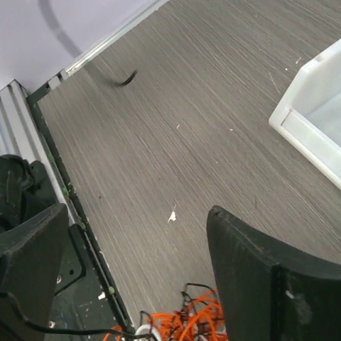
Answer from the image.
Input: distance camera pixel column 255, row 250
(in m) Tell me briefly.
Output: 0.091 meters.
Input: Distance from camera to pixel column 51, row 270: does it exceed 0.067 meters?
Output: Yes
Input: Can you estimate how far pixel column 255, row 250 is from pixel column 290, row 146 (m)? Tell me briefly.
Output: 0.288 meters or so.
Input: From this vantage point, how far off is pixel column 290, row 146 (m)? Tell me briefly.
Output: Estimated at 0.354 meters.
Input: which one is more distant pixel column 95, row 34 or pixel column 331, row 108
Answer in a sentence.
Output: That would be pixel column 95, row 34.
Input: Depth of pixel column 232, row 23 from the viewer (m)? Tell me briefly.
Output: Roughly 0.450 meters.
